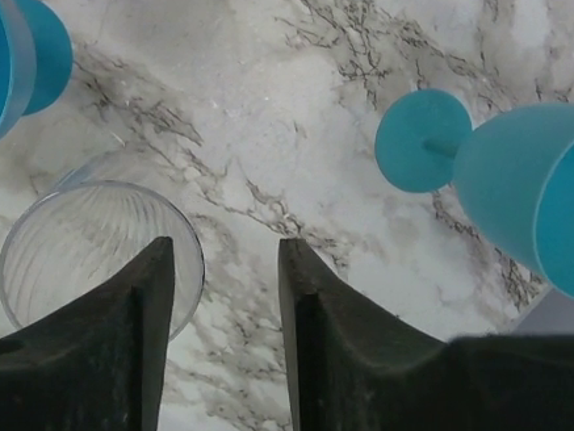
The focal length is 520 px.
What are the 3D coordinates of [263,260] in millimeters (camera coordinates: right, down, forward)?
(-17, 32, 374)

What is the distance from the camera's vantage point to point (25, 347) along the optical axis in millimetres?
72

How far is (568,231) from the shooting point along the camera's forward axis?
0.27 metres

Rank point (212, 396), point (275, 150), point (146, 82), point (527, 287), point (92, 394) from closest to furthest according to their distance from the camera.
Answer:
point (92, 394) → point (146, 82) → point (275, 150) → point (212, 396) → point (527, 287)

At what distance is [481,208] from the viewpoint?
0.843ft

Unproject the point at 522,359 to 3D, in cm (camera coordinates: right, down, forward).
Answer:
(1.6, 0.9, 3.6)

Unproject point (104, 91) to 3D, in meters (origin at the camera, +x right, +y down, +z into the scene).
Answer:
(-0.115, -0.078, 0.313)

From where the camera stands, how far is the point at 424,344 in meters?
0.08

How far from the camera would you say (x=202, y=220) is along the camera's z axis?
35.4 cm

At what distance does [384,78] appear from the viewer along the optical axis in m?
0.35

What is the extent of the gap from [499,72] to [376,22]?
102mm

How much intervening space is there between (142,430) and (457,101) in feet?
1.09

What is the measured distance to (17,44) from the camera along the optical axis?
0.16 metres

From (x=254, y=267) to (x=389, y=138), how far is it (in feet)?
0.43

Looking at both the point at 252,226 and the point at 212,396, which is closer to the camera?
the point at 252,226

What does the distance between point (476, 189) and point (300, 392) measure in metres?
0.19

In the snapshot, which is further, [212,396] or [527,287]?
[527,287]

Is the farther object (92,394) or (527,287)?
(527,287)

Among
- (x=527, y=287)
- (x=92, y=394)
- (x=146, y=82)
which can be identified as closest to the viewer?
(x=92, y=394)

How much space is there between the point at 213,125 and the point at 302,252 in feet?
0.73

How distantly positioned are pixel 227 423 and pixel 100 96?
0.26 m

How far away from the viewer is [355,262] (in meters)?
0.39

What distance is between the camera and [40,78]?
11.71 inches
